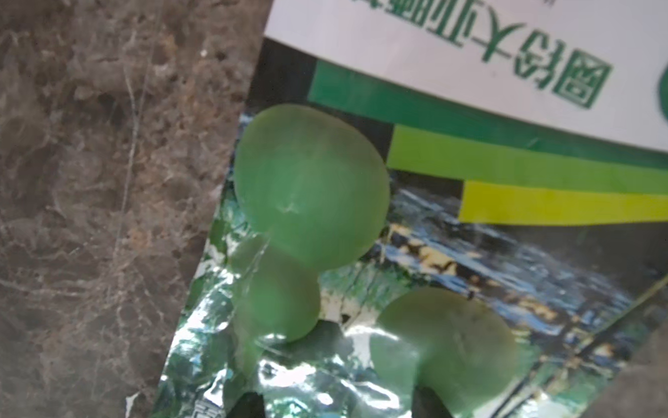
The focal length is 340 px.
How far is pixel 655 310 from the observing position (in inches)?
3.17

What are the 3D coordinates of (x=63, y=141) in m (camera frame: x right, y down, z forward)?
(-0.088, -0.020, 0.110)

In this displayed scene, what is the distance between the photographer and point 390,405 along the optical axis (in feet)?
0.340

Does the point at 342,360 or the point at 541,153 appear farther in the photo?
the point at 342,360

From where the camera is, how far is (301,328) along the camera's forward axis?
0.104 meters

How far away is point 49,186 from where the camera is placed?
0.116 meters

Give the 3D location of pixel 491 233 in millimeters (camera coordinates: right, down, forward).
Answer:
(40, 6, 85)

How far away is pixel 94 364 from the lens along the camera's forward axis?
0.431ft

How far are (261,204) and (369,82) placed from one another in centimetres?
4.3

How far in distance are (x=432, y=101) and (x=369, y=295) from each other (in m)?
0.051

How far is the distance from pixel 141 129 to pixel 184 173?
0.018m

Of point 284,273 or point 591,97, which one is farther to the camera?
point 284,273

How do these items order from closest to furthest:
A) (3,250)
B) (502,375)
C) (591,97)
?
1. (591,97)
2. (502,375)
3. (3,250)

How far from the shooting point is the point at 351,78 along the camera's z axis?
0.083 metres

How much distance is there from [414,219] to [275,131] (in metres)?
0.043

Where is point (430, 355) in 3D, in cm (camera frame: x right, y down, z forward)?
(2.8, 4.0, 9.6)

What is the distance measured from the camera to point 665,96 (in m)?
0.070

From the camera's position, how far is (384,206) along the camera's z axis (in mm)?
89

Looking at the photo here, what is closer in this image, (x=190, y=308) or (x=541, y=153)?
(x=541, y=153)

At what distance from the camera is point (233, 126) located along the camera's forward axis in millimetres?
96

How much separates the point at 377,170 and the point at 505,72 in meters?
0.035

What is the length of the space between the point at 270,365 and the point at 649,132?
0.380ft

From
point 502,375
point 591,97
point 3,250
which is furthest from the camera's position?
point 3,250
